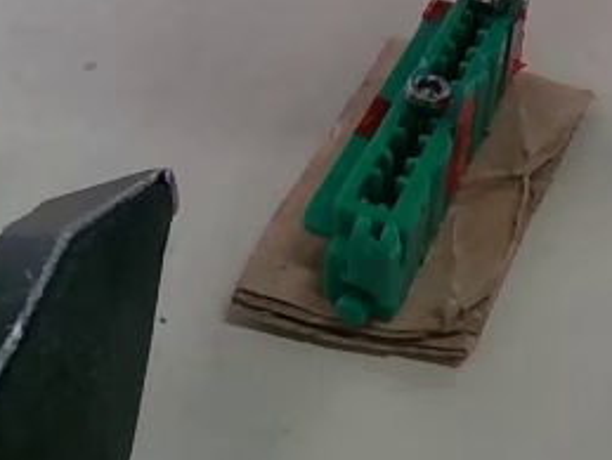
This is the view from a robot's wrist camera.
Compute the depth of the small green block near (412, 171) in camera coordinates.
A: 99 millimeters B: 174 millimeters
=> A
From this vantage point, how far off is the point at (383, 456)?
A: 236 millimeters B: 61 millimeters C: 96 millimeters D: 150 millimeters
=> C
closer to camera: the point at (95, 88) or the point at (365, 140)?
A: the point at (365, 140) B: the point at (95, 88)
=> A
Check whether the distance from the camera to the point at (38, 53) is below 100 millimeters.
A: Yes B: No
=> B
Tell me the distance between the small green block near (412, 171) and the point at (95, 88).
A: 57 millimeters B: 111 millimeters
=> A
